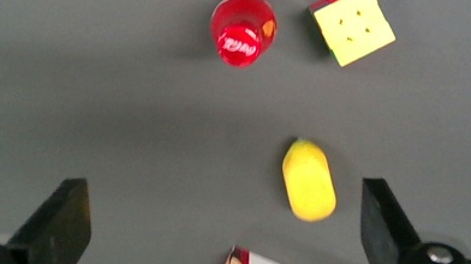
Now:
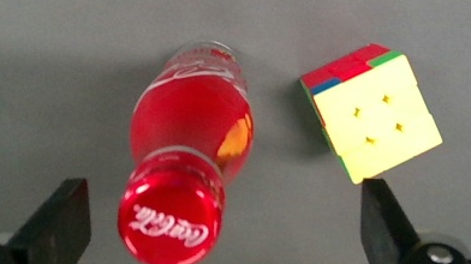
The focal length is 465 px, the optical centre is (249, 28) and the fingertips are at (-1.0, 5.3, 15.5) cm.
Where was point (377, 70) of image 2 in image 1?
out of view
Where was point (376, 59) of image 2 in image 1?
out of view
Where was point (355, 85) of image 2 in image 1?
[338, 5]
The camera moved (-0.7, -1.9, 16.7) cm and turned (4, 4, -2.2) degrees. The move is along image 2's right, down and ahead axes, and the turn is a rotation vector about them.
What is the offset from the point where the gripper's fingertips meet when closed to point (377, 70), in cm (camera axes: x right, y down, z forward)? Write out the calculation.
Same point in image 1: out of view, so can't triangulate
Estimated depth: about 25.2 cm
Right of the camera = (x - centre x) * depth / focal length = (377 - 249) * 25.2 / 465 = 6.9 cm
Down from the camera = (y - centre y) * depth / focal length = (70 - 28) * 25.2 / 465 = 2.3 cm
From the fingertips = (right, down, depth) - fingertips = (6.9, 2.3, 25.2) - (-1.0, 5.3, 15.5) = (7.9, -3.0, 9.7) cm
If I closed now, would that point be between the fingertips? no
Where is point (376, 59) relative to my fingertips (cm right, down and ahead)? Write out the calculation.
Same point in image 1: out of view, so can't triangulate
Estimated depth: about 26.5 cm
Right of the camera = (x - centre x) * depth / focal length = (376 - 249) * 26.5 / 465 = 7.2 cm
Down from the camera = (y - centre y) * depth / focal length = (59 - 28) * 26.5 / 465 = 1.8 cm
From the fingertips = (right, down, depth) - fingertips = (7.2, 1.8, 26.5) - (-1.0, 5.3, 15.5) = (8.2, -3.5, 11.0) cm
If I closed now, would that point be between the fingertips? no
